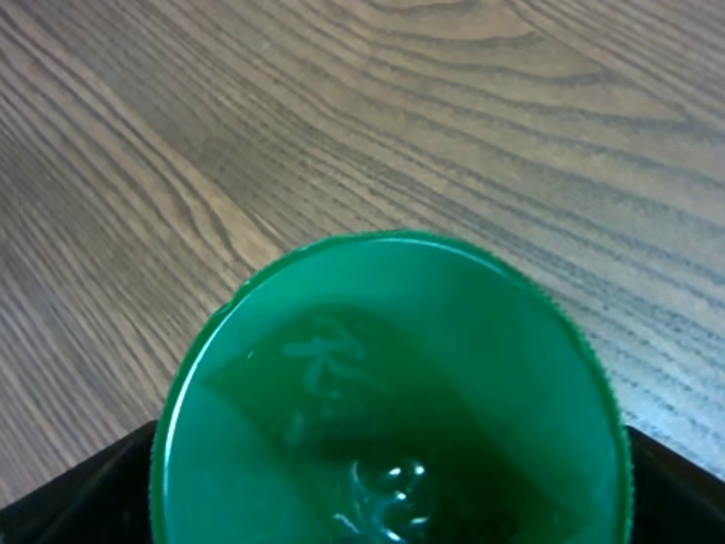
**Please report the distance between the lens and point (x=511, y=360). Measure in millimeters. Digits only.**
77

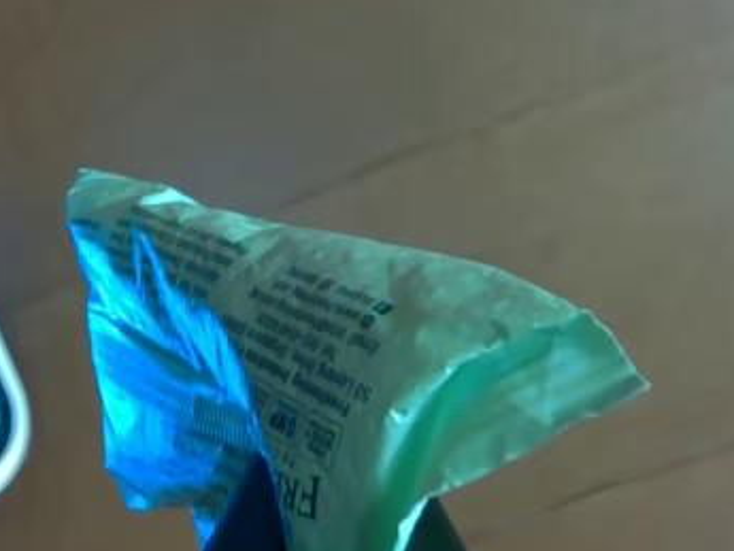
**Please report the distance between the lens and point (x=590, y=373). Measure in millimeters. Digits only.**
80

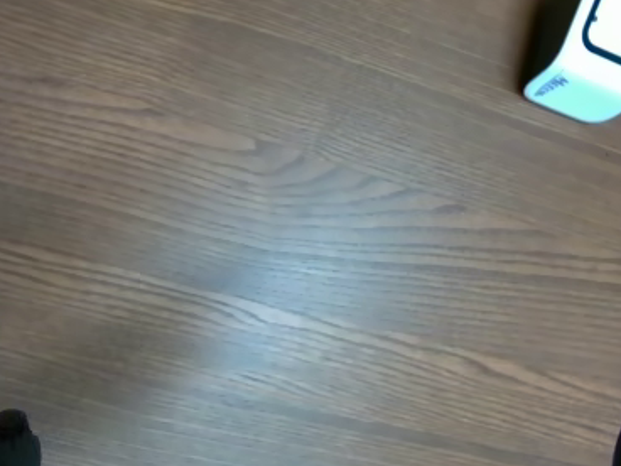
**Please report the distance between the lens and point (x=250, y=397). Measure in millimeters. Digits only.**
408

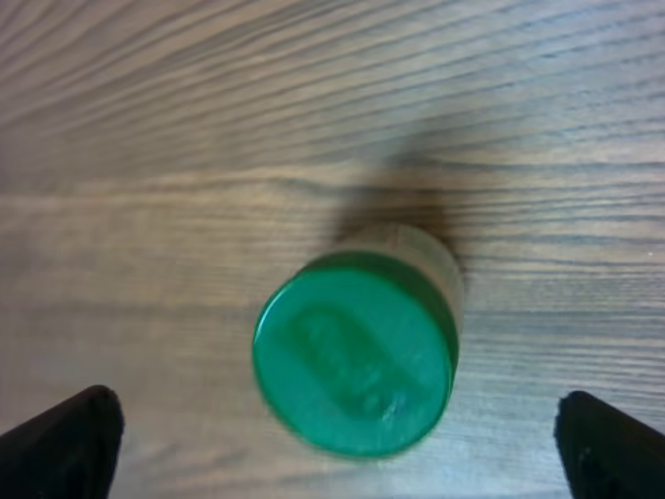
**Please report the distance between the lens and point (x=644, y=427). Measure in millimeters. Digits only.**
72

